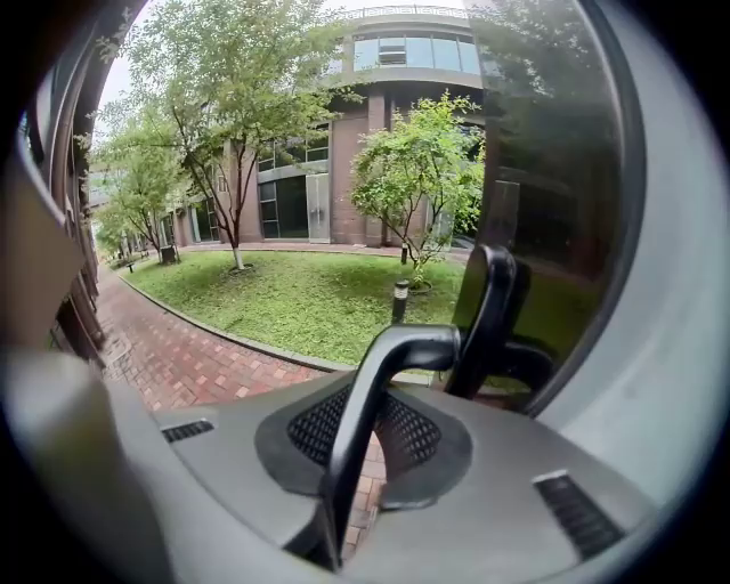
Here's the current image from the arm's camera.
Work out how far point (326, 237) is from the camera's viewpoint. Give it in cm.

629

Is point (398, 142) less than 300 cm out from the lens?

yes

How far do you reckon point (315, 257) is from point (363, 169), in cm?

284

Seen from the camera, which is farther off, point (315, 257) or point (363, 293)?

point (315, 257)

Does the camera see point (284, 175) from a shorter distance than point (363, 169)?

no

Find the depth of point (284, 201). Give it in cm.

607

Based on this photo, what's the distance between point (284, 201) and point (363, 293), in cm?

594

